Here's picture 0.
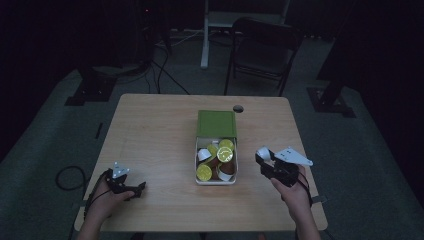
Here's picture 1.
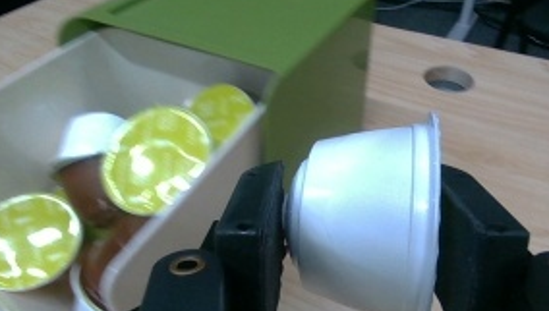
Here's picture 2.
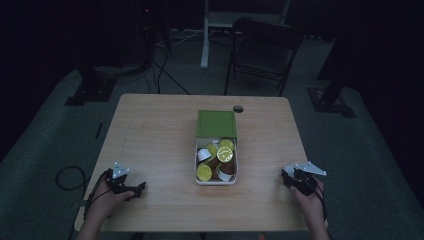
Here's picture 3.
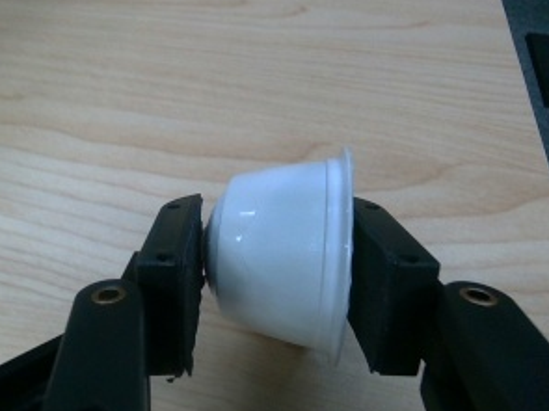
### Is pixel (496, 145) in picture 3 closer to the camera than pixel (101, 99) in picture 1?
yes

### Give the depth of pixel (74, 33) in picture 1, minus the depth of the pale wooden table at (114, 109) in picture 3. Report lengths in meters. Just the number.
0.083

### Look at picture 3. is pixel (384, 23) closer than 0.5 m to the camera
yes

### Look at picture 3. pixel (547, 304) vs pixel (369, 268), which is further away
pixel (547, 304)

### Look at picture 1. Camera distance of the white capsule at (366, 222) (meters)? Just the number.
0.083

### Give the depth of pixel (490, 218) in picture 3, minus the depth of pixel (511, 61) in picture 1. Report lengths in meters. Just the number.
-0.274

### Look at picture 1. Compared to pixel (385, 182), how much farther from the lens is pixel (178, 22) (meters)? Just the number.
0.163

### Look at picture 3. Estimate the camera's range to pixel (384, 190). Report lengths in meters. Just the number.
0.163

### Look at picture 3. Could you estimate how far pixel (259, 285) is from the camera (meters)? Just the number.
0.086

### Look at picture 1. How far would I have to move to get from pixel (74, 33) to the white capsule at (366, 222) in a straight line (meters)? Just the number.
0.233

